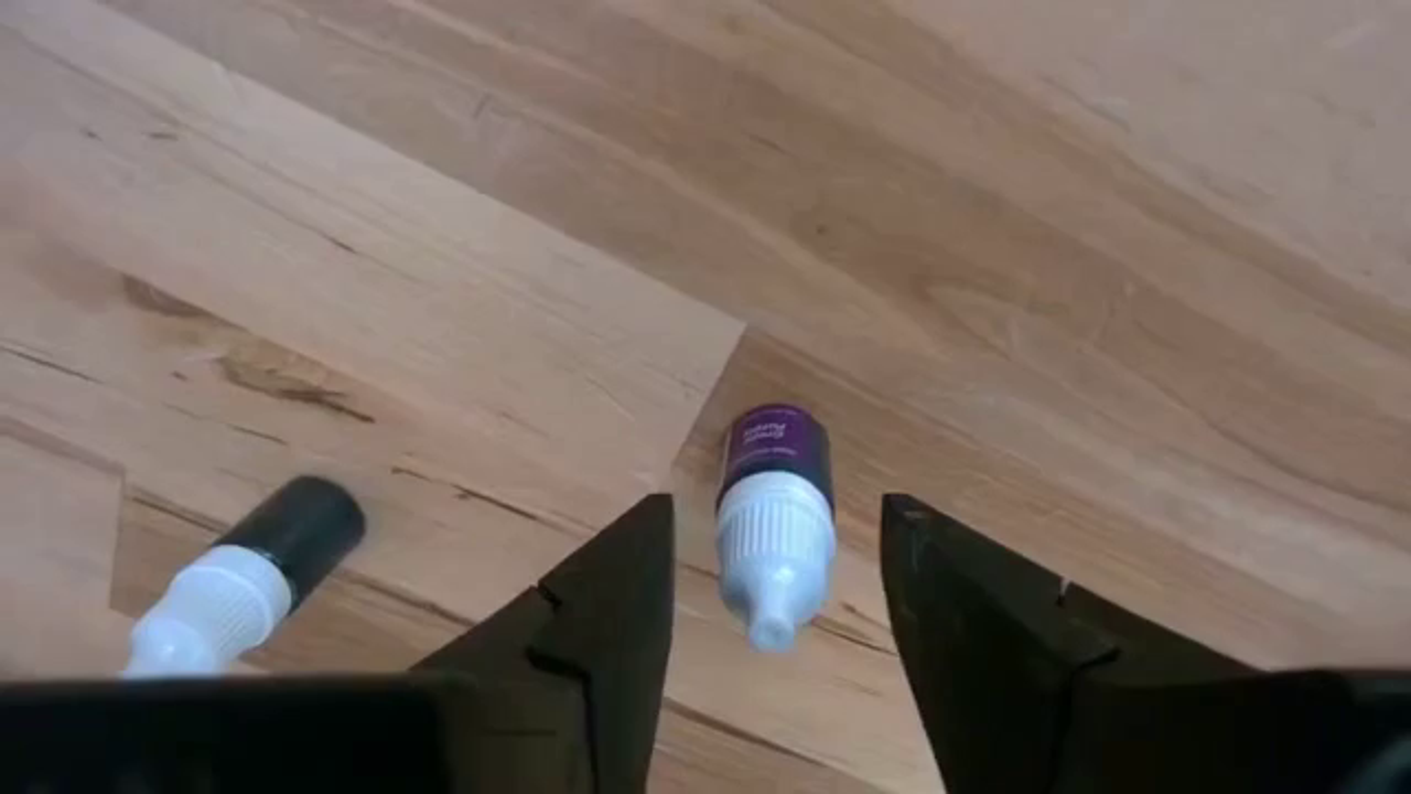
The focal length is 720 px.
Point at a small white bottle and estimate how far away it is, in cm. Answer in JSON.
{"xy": [777, 541], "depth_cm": 9.7}
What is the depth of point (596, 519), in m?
0.142
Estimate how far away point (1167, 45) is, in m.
0.098
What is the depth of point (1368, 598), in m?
0.131
